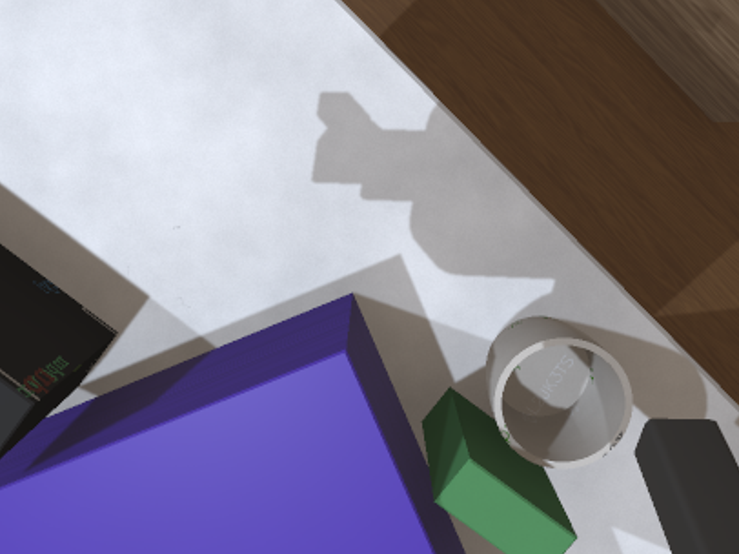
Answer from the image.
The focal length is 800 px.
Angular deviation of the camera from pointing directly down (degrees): 11
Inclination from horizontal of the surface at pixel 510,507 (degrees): 0
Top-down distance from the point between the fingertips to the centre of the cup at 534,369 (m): 0.097
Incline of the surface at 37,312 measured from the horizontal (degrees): 90
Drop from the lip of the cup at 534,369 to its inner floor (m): 0.040
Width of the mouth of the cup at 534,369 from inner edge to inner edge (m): 0.045
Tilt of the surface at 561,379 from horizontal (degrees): 0
